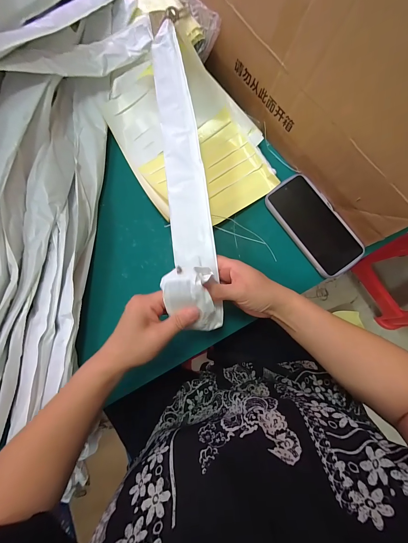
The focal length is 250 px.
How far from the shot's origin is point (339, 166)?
0.36 meters

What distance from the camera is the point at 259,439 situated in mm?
218

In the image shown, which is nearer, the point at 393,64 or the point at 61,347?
the point at 393,64

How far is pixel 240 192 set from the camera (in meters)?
0.41

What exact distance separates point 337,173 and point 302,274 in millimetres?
156

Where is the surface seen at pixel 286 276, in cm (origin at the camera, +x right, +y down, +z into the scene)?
(13.2, 0.8, 40.4)

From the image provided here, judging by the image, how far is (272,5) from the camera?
32.3cm

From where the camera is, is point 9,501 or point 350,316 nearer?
point 9,501

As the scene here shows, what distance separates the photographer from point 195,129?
35.0 centimetres

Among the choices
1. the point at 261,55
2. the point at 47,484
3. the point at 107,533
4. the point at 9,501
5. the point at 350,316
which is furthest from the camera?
the point at 350,316

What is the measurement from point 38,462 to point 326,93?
1.716 feet

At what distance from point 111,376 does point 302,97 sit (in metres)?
0.43

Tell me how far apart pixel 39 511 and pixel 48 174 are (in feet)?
1.36

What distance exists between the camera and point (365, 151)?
31.9 centimetres

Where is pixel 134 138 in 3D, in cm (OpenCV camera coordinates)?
(-11.5, -22.2, 42.1)

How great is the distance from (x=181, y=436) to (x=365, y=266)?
3.378 ft

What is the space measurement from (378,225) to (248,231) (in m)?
0.18

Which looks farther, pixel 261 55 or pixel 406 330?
pixel 406 330

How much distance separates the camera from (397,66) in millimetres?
261

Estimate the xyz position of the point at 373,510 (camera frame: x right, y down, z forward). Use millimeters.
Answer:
(105, 149, 157)

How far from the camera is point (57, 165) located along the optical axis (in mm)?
395

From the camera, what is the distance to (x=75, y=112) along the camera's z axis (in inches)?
16.60

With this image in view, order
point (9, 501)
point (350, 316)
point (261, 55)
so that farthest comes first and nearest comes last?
point (350, 316) → point (261, 55) → point (9, 501)
